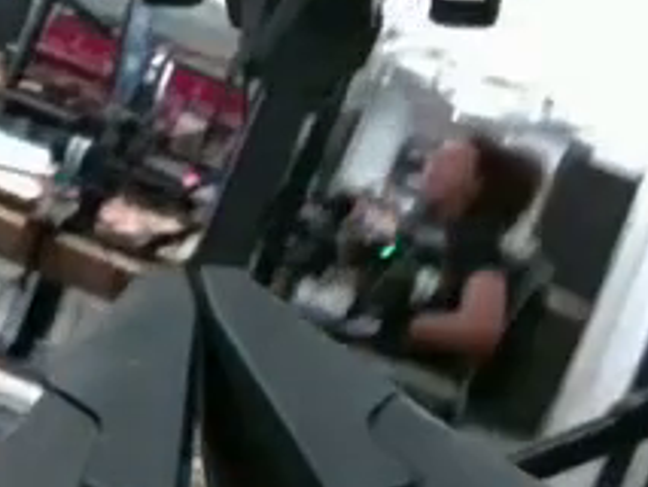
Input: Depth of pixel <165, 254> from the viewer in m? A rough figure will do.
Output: 1.9 meters
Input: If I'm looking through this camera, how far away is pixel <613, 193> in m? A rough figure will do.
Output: 5.0 meters
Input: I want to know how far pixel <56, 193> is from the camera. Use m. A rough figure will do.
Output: 1.9 meters
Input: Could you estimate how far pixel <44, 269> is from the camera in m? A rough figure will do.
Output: 1.7 meters
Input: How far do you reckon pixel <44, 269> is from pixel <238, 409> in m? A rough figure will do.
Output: 1.7 meters
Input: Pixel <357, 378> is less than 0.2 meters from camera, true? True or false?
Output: true
